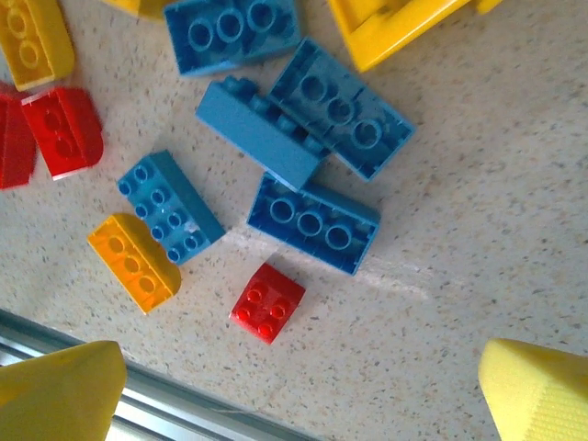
how far ahead along the gripper direction is the small red brick at 267,301
Measure in cm. About 10.2 cm.
In this picture, the small red brick at 267,301 is left of the gripper or right? Left.
